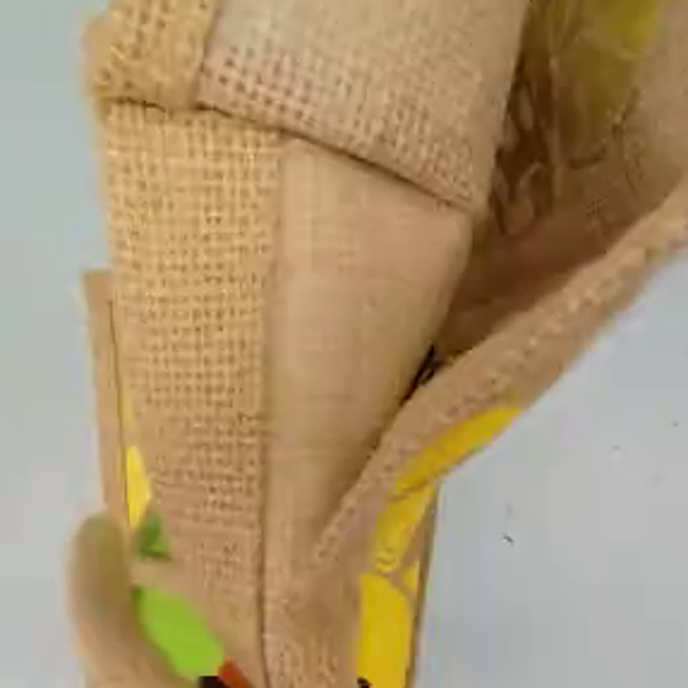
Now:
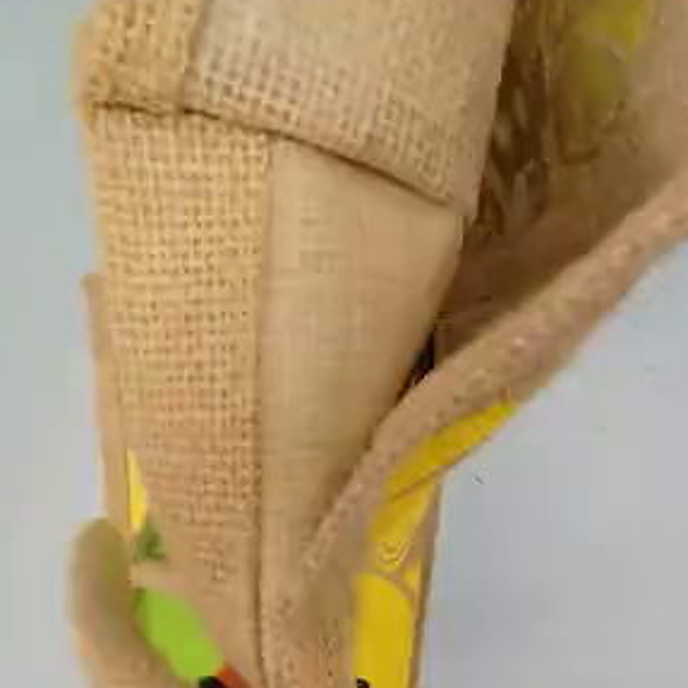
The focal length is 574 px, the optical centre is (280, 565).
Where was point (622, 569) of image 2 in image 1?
[664, 648]
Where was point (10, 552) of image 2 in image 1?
out of view
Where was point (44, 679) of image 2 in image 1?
out of view
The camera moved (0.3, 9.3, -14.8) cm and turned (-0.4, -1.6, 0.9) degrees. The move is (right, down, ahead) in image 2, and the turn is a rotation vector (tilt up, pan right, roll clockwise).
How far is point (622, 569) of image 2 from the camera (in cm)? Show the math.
Same point in image 1: (664, 648)
Lens distortion: small
With the camera's turn undone = (664, 648) rotated by (0.4, 1.6, -0.9) degrees = (689, 639)
Disparity in y = 639 - 569 = 70 px
Pixels from centre = 639 - 565 = 74 px
Depth = (focal length * move down - pixels from centre * move ahead) / disparity = (574 * 9.3 - 74 * (-14.8)) / 70 = (5338.2 - (-1095.2)) / 70 = 6433.4 / 70 = 91.9 cm
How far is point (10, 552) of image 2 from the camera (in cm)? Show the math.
Same point in image 1: out of view, so can't triangulate
Depth by eye ~ 94.0 cm
